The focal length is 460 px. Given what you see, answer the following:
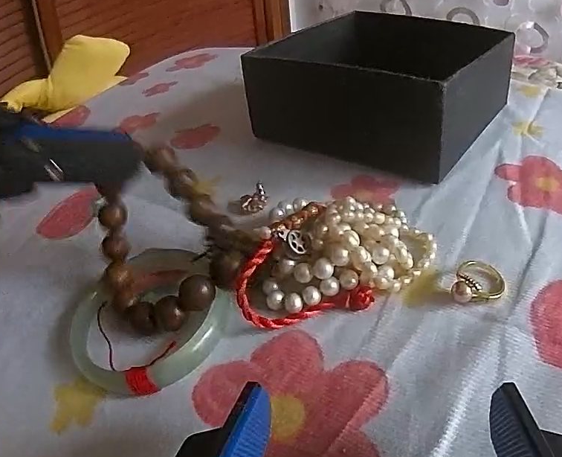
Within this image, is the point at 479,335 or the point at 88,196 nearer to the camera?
the point at 479,335

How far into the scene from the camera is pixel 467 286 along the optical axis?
0.525 feet

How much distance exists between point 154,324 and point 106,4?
0.964m

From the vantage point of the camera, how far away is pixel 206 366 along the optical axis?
159mm

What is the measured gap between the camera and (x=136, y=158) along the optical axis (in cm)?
17.7

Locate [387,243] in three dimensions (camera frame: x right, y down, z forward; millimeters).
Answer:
(41, 5, 172)

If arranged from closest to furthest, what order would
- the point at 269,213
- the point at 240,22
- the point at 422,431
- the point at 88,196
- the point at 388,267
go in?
the point at 422,431 → the point at 388,267 → the point at 269,213 → the point at 88,196 → the point at 240,22

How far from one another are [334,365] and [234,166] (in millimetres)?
153

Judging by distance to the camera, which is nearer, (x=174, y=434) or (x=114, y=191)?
(x=174, y=434)

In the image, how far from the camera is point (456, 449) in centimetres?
11.7

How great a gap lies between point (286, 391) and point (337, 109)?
0.491 feet

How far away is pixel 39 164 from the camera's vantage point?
0.143m

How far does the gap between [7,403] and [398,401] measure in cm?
15.9

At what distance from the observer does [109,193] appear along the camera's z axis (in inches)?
6.95

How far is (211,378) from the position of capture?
0.509 feet

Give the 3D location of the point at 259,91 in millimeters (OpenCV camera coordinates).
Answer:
(-15, -81, 265)

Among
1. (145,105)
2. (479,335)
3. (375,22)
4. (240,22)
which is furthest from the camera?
(240,22)

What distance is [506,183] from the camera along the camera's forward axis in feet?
0.717

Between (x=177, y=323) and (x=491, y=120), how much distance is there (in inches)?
8.85

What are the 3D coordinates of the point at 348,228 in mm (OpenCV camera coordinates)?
(25, 0, 171)

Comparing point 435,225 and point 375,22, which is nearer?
point 435,225

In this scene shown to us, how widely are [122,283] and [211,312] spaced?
0.140 feet

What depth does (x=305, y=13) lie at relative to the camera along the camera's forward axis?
2.247m
